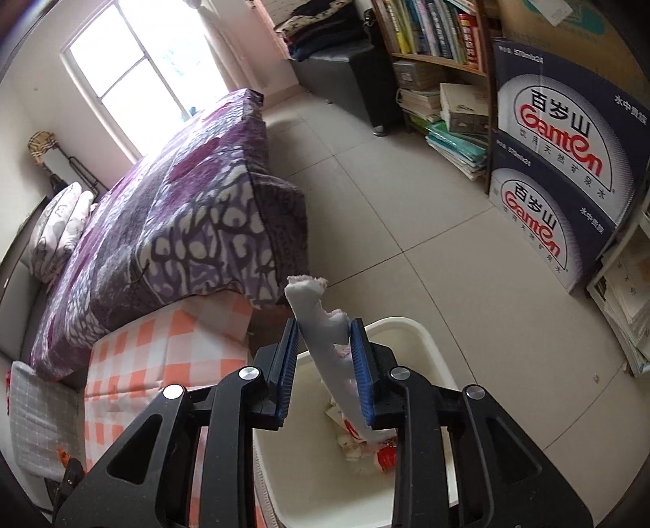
Tell me the distance from the camera to pixel (x=437, y=122). (Unit: millimetres)

Roughly 662 millimeters.

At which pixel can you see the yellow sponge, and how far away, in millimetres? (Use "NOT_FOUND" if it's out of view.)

NOT_FOUND

How far away does the bin at (x=427, y=345) sit from the point where this was shot, in millimetres? (Use "NOT_FOUND" if it's out of view.)

Roughly 232 millimeters.

Can you tell how far pixel (x=358, y=283) is from the camera, in millimetres?

Roughly 610 millimeters.

